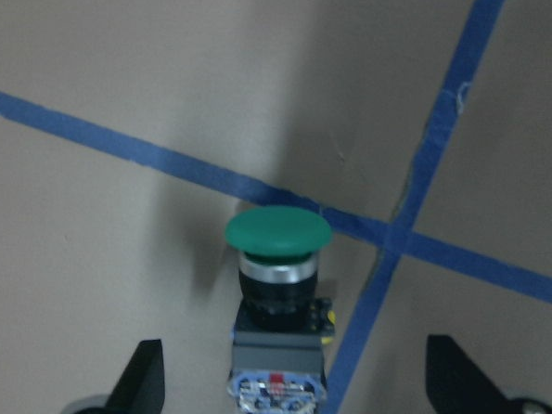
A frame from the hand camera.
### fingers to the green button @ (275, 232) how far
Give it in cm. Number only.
4.6

